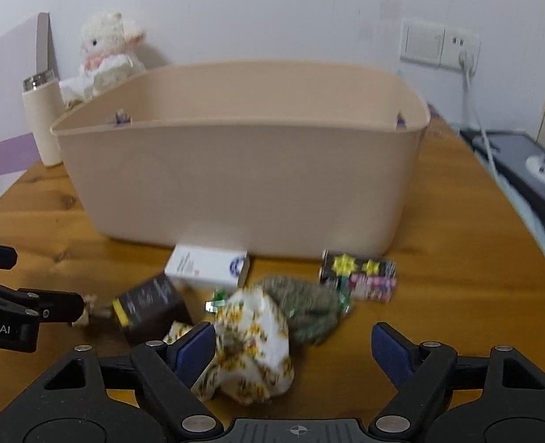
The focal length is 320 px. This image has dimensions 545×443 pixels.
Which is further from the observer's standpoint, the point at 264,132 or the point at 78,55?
the point at 78,55

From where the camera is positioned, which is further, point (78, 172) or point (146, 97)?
point (146, 97)

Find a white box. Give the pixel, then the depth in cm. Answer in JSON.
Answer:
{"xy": [207, 267], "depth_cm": 23.6}

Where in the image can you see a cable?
(468, 79)

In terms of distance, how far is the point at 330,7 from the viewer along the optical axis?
0.531 meters

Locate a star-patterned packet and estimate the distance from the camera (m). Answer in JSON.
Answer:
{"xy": [359, 275], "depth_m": 0.212}

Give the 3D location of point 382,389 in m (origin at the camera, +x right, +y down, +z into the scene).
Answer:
(0.065, 0.098, 0.169)

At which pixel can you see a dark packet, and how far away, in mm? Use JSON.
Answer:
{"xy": [151, 308], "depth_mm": 187}

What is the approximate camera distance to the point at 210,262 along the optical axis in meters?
0.240

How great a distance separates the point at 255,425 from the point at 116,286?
0.744 ft

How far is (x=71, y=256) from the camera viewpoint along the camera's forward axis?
276 mm

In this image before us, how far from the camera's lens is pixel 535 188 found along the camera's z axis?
0.423 metres

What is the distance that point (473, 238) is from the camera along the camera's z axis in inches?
10.72

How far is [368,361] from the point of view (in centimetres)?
18.5

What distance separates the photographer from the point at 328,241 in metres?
0.228

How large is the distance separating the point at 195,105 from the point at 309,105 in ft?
0.452

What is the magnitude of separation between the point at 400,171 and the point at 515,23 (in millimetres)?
651

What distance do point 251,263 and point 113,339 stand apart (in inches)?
4.77

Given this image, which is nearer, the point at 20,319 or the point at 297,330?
the point at 20,319

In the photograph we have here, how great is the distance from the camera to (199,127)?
0.596 ft

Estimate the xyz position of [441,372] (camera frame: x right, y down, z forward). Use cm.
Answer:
(4.4, 3.8, 7.0)
